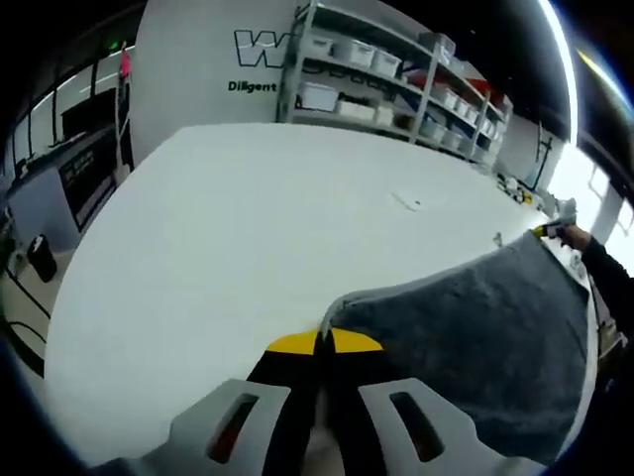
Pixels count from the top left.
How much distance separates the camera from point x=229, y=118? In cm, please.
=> 188.2
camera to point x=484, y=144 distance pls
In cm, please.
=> 320.6
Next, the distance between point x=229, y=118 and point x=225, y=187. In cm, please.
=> 222.4
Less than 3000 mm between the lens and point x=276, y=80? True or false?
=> true
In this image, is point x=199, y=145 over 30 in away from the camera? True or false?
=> false
